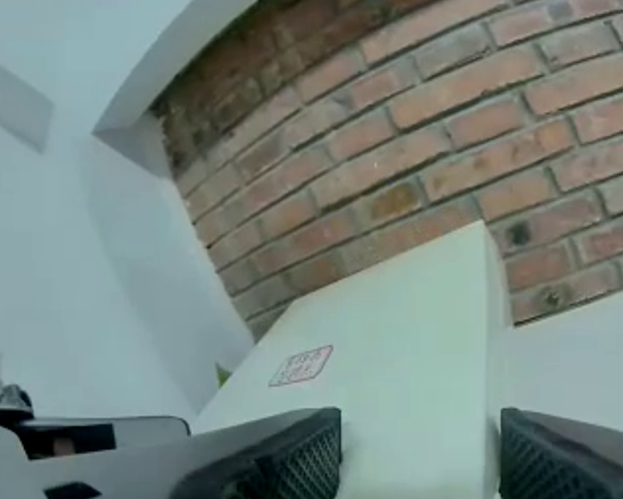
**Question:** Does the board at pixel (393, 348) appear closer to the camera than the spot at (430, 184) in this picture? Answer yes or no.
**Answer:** Yes.

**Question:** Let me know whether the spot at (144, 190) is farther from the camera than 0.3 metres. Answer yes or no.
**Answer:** Yes.

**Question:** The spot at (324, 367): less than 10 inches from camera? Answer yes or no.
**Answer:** Yes.

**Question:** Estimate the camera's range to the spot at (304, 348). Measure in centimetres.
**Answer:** Approximately 19.5 centimetres.

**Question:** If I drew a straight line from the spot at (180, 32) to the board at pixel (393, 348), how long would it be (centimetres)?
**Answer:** I get 58.9 centimetres.

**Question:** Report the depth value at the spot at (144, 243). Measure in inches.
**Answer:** Close to 24.9 inches.

